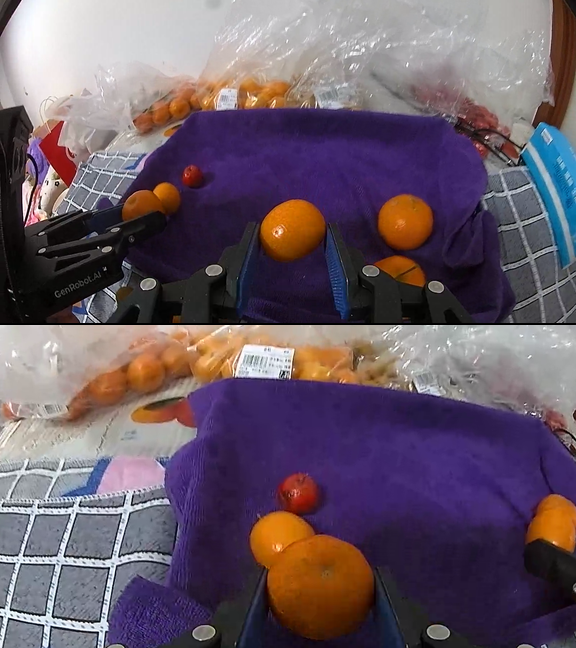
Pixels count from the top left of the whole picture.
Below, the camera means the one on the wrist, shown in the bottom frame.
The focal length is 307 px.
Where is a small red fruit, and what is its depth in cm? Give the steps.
Position in the image: (299, 492)
Edges: (291, 475), (307, 514)
Size in pixels = √((307 − 291)² + (514 − 475)²) = 42 px
True size ≈ 2.4 cm
Depth = focal length × true size ÷ size in pixels = 307 × 2.4 ÷ 42 = 17.5 cm
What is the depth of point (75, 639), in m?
0.106
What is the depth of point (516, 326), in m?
0.218
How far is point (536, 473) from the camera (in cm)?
25.5
